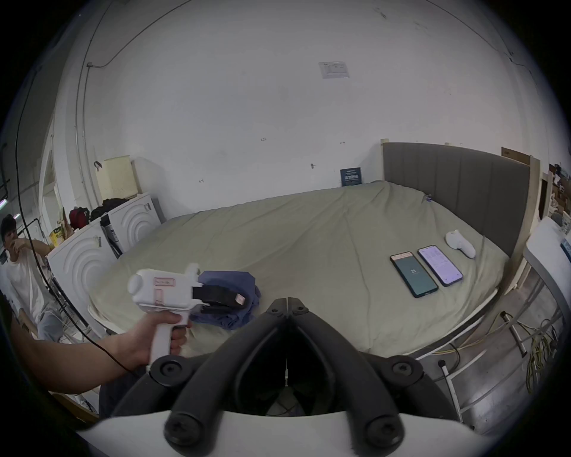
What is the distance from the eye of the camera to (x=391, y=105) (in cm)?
97.6

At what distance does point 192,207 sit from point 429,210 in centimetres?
182.4

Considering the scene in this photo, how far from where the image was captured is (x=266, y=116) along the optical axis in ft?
3.704

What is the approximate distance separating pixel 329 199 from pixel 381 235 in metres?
0.475

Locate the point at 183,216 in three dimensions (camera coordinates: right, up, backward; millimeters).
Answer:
(-946, 112, -1388)

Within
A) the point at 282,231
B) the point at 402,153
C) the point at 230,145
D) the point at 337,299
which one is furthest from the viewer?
the point at 230,145

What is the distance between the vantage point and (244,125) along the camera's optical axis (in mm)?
1167

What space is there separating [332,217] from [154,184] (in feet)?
5.895

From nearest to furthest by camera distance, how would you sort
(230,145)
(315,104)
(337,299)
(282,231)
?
(337,299), (282,231), (315,104), (230,145)

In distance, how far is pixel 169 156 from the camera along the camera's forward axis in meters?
1.290

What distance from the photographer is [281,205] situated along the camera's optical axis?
104.7cm

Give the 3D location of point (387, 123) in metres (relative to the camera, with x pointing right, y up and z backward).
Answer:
(0.849, 0.877, -1.058)

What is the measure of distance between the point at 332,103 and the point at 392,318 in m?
1.398

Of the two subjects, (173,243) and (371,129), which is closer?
(173,243)

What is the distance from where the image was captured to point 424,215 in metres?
0.563

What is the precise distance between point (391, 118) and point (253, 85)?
116.1 cm

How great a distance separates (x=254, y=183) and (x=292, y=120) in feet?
1.984

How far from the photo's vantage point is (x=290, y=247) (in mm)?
598

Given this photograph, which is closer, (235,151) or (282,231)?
(282,231)

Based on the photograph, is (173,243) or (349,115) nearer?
(173,243)

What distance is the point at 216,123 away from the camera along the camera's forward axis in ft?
3.803

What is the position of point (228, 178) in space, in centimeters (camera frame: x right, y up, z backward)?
(-49.3, 43.8, -136.4)
